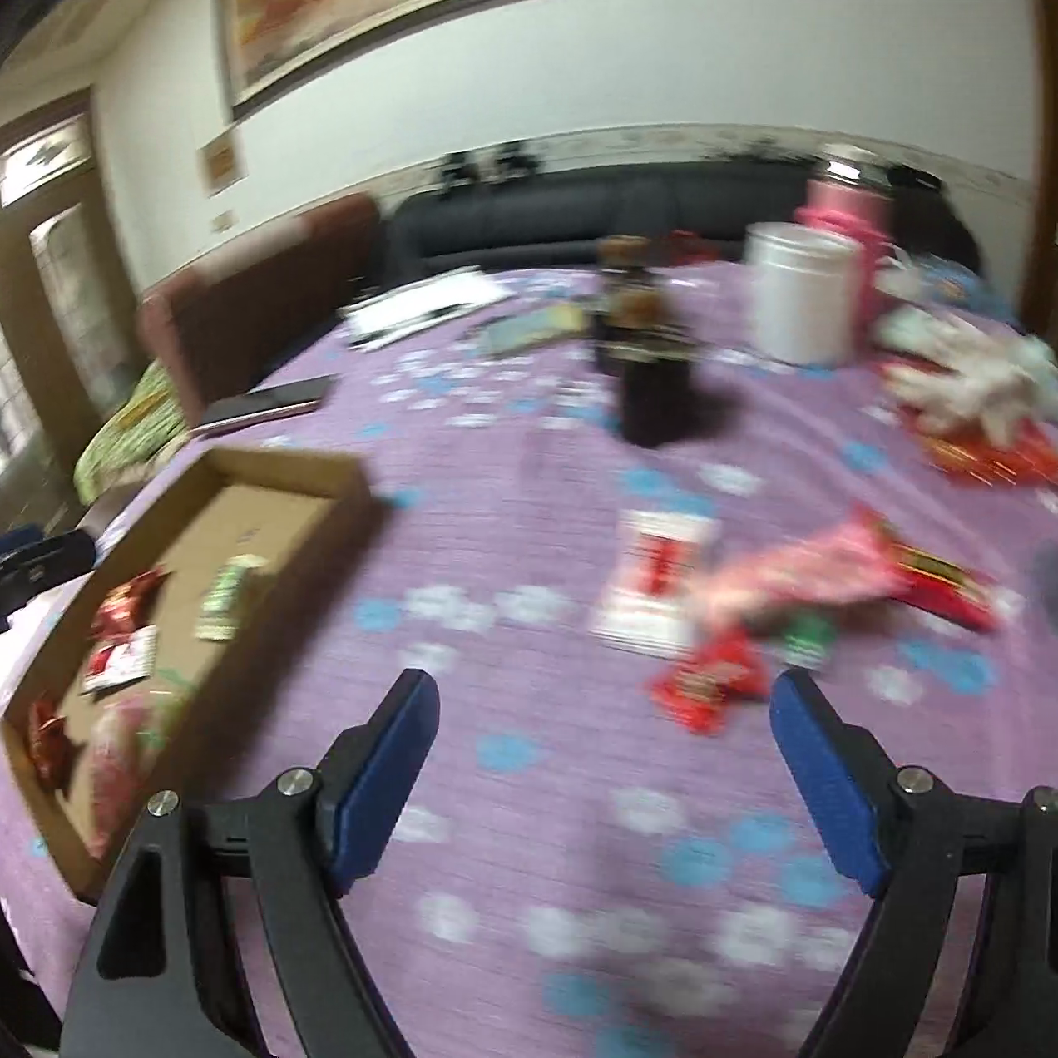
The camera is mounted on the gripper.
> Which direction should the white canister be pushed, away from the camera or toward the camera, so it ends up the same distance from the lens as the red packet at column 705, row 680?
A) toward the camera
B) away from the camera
A
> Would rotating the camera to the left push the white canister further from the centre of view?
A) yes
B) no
A
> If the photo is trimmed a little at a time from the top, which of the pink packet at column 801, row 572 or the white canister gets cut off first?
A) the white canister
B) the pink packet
A
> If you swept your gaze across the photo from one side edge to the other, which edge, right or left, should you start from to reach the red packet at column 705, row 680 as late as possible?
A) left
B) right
A
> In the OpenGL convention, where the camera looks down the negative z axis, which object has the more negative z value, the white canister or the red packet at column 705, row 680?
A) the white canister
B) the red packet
A
